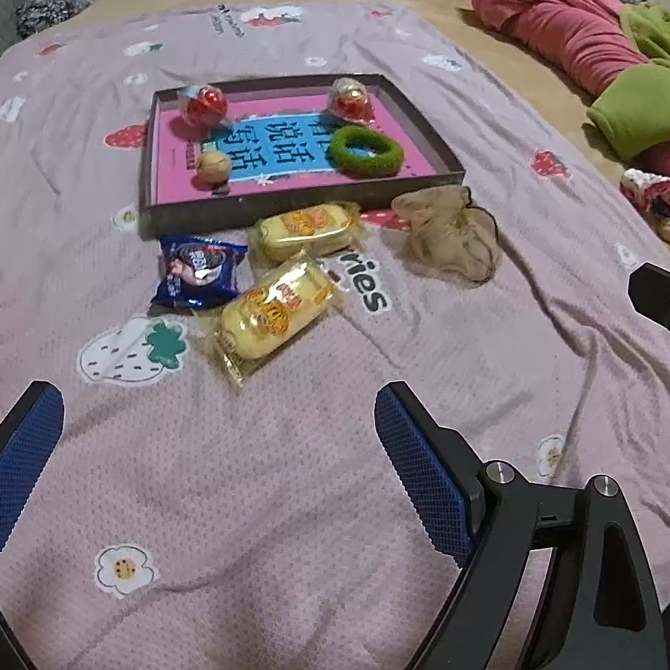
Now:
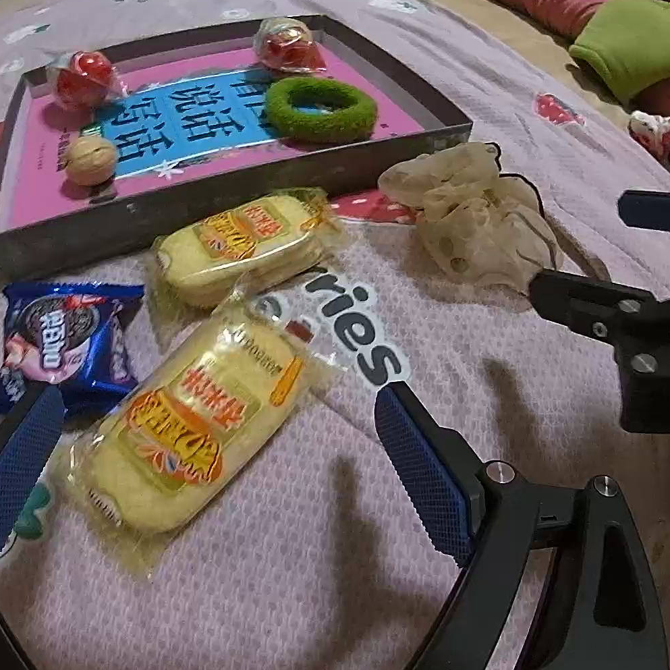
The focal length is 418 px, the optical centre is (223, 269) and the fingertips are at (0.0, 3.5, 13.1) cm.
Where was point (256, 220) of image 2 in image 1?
[316, 216]
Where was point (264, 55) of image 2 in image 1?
[333, 107]
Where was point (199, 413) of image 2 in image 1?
[280, 300]
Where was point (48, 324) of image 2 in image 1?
[194, 256]
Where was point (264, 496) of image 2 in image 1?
[306, 352]
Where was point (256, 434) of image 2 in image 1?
[306, 315]
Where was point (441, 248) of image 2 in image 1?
[421, 246]
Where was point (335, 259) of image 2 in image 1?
[359, 244]
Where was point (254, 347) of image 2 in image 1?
[309, 274]
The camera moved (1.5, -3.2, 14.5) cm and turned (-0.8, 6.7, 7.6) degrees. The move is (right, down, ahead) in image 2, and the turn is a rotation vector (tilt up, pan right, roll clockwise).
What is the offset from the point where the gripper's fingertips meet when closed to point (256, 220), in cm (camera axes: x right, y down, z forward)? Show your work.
In image 1: (316, 216)
Lens distortion: too large to triangulate
Depth by eye ≈ 19.3 cm
Right of the camera = (x − centre x) × depth / focal length = (256 − 223) × 19.3 / 418 = 1.5 cm
Down from the camera = (y − centre y) × depth / focal length = (220 − 269) × 19.3 / 418 = -2.3 cm
Offset = (right, down, depth) − fingertips = (1.5, -2.3, 19.3) − (0.0, 3.5, 13.1) = (1.5, -5.8, 6.2) cm
Is that point where the fingertips would close? no
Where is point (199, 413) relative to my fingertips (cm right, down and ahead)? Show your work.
In image 1: (280, 300)
Lens distortion: small
Without the rotation = (280, 300) rotated by (0.8, -6.7, -7.6) degrees = (234, 289)
Parallax in y = 289 − 413 = -124 px
Pixels from centre = 289 − 269 = 20 px
Depth = (focal length × move down − pixels from centre × move ahead) / parallax = (418 × (-3.2) − 20 × 14.5) / (-124) = (-1337.6 − 290) / (-124) = -1627.6 / (-124) = 13.1 cm
Right of the camera ≈ -0.8 cm
Down from the camera ≈ 4.7 cm
Offset = (right, down, depth) − fingertips = (-0.8, 4.7, 13.1) − (0.0, 3.5, 13.1) = (-0.8, 1.2, 0.0) cm
Is that point where the fingertips would close? maybe
